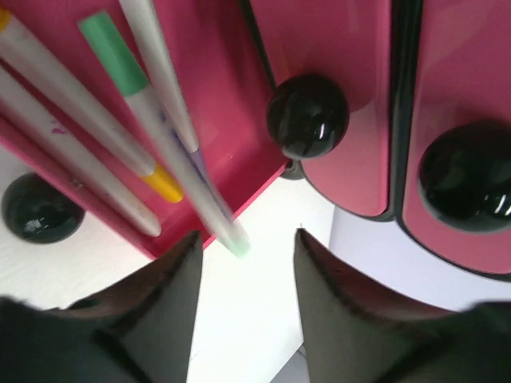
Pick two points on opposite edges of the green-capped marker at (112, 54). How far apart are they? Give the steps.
Real span ~ 1.2 cm
Opposite edges: (100, 62), (126, 46)
Span in the image = sqrt((126 - 100)**2 + (62 - 46)**2) = 31 px
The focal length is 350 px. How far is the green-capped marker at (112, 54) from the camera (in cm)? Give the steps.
Depth = focal length * real span / span in the image = 350 * 1.2 / 31 = 13.5 cm
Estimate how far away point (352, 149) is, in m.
0.149
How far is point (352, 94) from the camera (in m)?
0.122
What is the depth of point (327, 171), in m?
0.180
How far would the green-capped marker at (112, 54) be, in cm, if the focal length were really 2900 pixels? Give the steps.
Depth = focal length * real span / span in the image = 2900 * 1.2 / 31 = 112.3 cm
